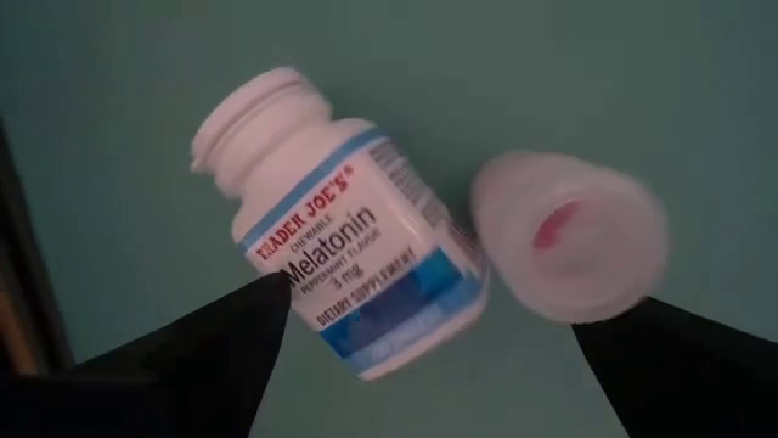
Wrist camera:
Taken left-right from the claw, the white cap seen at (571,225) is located 27 millimetres right.
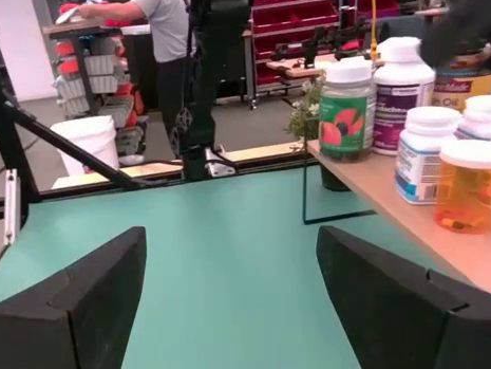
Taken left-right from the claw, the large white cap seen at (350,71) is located 163 millimetres right.
